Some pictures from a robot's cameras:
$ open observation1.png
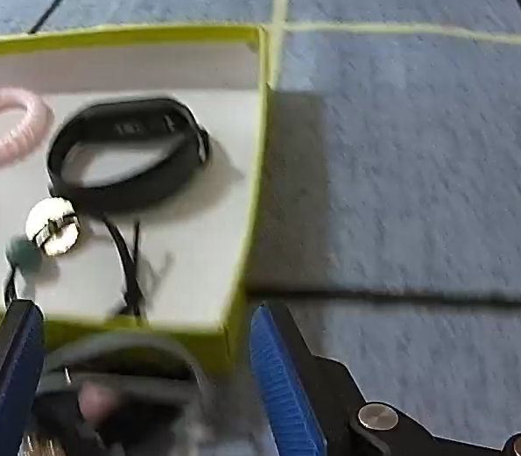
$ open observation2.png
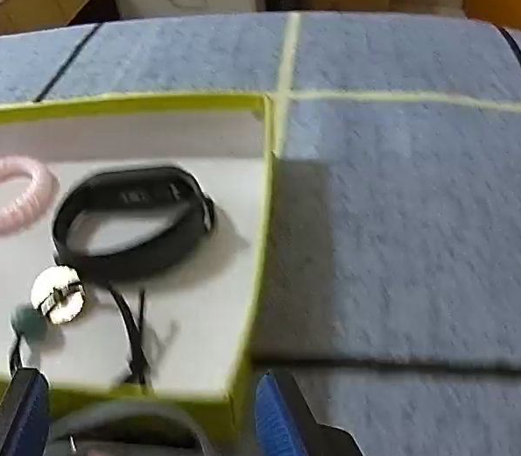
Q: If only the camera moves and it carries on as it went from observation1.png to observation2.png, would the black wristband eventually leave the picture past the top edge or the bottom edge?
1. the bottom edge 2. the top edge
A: 1. the bottom edge
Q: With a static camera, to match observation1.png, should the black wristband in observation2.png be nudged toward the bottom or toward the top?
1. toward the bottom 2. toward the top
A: 2. toward the top
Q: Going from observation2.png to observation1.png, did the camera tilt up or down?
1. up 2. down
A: 2. down
